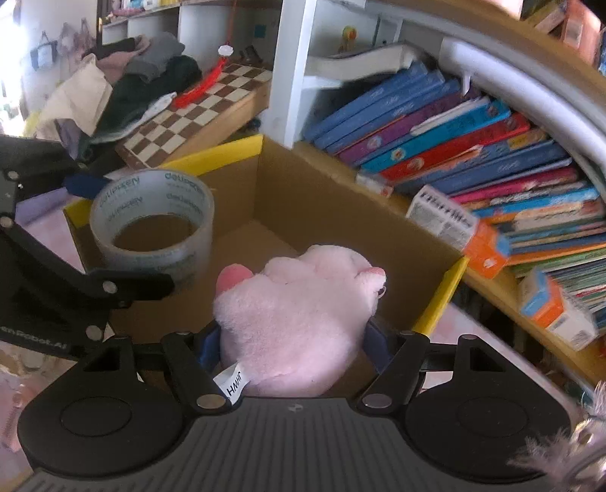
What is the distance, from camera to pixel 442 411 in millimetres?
48

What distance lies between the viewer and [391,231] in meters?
0.228

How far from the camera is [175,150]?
1.132ft

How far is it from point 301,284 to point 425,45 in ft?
1.763

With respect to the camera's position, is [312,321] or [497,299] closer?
[312,321]

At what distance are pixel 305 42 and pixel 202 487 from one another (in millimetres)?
390

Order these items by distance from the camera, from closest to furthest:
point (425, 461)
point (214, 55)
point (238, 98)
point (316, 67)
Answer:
point (425, 461), point (316, 67), point (238, 98), point (214, 55)

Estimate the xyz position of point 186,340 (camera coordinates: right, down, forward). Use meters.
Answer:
(-0.036, 0.030, 0.090)

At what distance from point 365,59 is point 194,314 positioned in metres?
0.346

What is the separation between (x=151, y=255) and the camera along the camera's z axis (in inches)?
5.41

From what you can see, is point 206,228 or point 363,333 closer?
point 363,333

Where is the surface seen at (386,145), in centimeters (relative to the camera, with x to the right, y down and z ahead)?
(13.2, -15.0, 36.7)

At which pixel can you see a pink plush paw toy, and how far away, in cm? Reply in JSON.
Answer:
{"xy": [299, 314], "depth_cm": 10.8}

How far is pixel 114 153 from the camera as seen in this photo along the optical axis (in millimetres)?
401

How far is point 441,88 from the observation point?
0.910 ft

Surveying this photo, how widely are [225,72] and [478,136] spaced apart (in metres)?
0.422

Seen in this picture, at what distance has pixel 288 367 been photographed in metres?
0.100

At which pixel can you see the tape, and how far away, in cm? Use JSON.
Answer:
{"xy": [152, 261], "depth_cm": 13.9}

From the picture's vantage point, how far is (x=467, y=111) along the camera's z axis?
26.6cm
